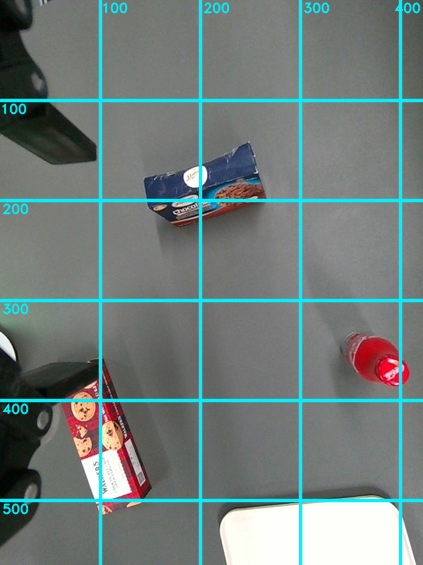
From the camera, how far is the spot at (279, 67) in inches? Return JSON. {"answer_in": 19.9}
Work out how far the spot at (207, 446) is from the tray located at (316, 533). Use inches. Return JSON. {"answer_in": 7.5}
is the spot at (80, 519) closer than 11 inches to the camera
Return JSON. {"answer": false}
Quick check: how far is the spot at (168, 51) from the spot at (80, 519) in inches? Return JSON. {"answer_in": 30.9}
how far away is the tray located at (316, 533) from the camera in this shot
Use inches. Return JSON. {"answer_in": 18.7}
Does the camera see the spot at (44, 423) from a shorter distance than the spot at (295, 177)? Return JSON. {"answer": true}
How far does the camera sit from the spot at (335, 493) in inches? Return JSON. {"answer_in": 18.5}
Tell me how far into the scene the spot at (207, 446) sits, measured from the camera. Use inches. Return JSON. {"answer_in": 20.6}
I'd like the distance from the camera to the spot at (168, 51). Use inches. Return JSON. {"answer_in": 21.7}
